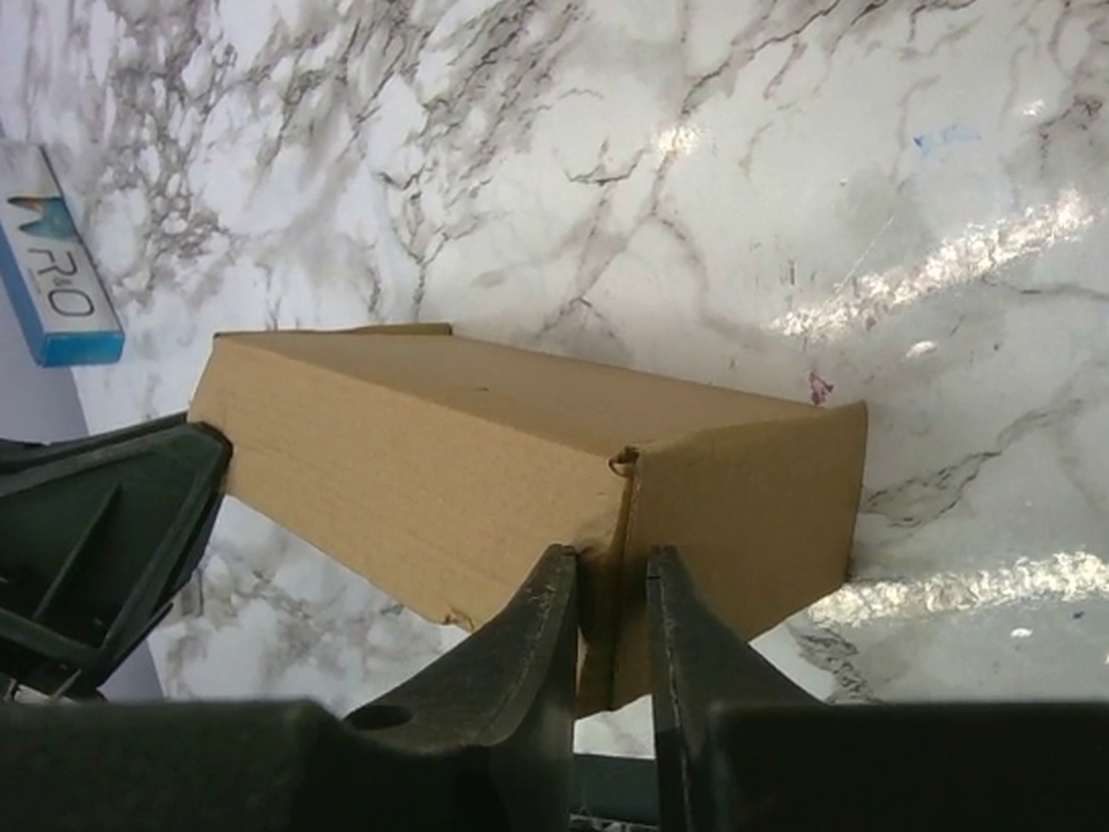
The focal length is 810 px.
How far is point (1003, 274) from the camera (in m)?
0.179
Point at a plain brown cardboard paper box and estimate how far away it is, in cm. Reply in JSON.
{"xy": [425, 452], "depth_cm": 18.0}
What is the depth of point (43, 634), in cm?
24.3
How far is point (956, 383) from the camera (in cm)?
19.0
